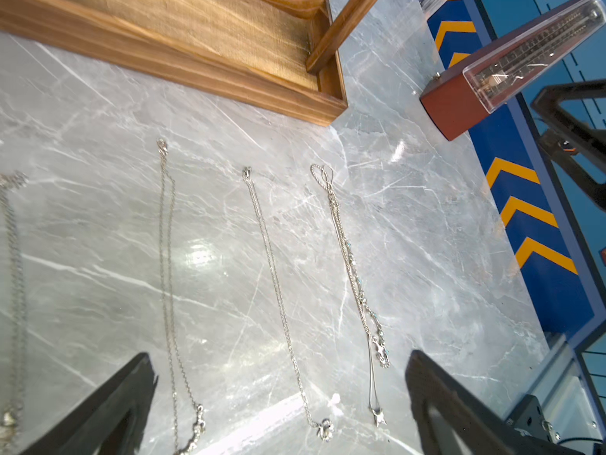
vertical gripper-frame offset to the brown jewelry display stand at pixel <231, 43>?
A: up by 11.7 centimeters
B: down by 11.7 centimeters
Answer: A
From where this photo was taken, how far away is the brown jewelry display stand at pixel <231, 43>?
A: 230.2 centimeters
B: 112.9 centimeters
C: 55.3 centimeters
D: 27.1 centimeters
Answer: D
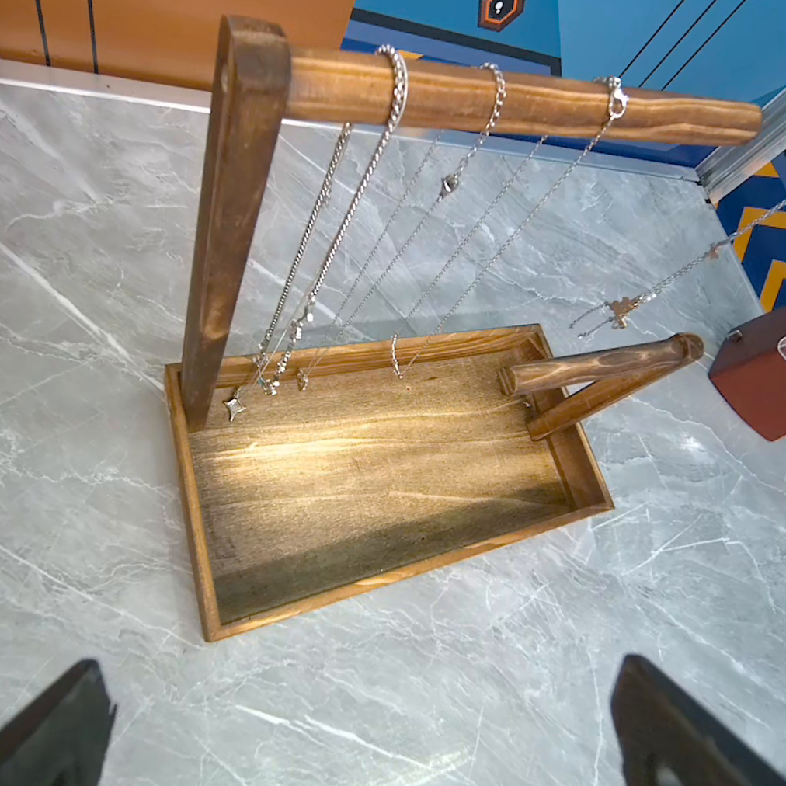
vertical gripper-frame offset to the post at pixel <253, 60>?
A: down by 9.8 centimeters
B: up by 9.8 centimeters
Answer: B
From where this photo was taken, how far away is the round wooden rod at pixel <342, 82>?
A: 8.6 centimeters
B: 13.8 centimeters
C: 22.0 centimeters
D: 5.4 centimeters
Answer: B
